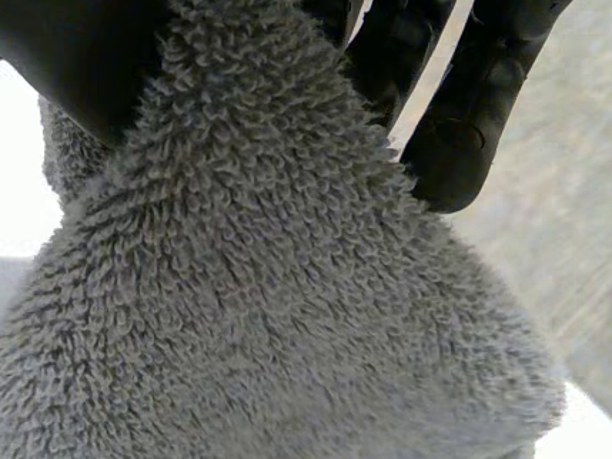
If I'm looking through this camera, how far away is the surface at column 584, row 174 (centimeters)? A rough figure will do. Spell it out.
sixty-five centimetres
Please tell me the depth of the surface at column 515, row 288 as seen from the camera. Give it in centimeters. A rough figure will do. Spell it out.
seventy centimetres
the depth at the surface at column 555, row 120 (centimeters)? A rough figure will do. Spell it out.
sixty-seven centimetres
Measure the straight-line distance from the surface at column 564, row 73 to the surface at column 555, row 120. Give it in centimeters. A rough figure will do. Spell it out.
five centimetres
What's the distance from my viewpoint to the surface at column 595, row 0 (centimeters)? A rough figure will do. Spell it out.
sixty-four centimetres
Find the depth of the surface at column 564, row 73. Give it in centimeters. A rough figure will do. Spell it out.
sixty-six centimetres
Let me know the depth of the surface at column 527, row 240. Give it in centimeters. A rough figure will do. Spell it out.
sixty-nine centimetres
